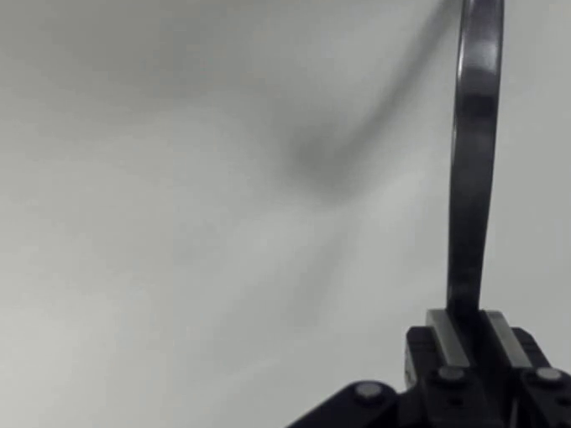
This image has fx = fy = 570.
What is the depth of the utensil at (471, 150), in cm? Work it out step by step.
Real size ≈ 1.1 cm
Edges: (452, 149), (494, 152)
Apparent size = sqrt((494 - 452)^2 + (152 - 149)^2) = 42 px
Depth = focal length * real size / apparent size = 570 * 1.1 / 42 = 14.9 cm
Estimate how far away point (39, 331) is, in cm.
17.0
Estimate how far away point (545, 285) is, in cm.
24.5
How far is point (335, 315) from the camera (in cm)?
21.3
